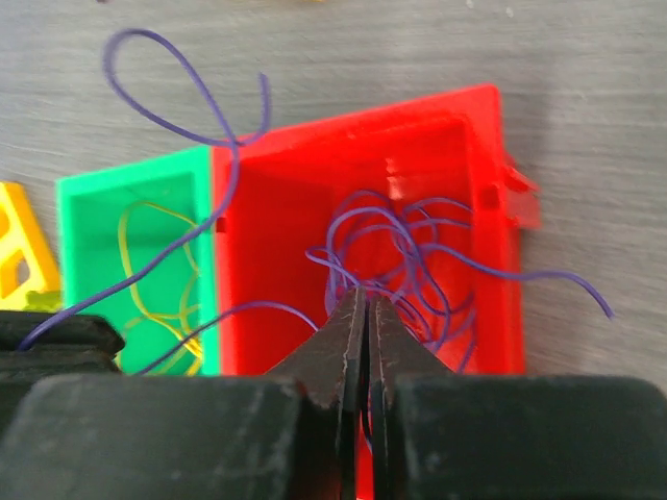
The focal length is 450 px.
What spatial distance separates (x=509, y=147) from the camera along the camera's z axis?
0.662 feet

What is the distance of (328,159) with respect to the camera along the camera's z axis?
0.615 feet

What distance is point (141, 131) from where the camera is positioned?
0.353 m

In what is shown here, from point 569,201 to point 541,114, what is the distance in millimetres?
42

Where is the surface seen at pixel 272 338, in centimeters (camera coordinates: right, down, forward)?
(-2.7, 3.9, 20.5)

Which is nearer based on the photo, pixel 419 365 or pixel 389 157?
pixel 419 365

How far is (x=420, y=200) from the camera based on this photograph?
218 millimetres

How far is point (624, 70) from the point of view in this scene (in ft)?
0.573

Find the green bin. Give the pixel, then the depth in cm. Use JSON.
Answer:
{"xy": [88, 224], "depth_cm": 26.2}

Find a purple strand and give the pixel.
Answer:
(405, 246)

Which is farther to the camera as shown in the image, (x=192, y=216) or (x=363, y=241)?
(x=192, y=216)

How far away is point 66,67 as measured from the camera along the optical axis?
409 millimetres

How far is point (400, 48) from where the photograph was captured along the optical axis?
23.2 centimetres

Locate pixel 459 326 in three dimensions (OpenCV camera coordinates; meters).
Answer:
(0.060, 0.037, 0.210)

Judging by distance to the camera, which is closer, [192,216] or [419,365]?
[419,365]

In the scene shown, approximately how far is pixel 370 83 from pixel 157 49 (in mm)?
187

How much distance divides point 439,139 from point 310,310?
0.110 metres

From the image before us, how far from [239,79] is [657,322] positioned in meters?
0.267

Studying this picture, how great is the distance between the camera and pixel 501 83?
203 mm
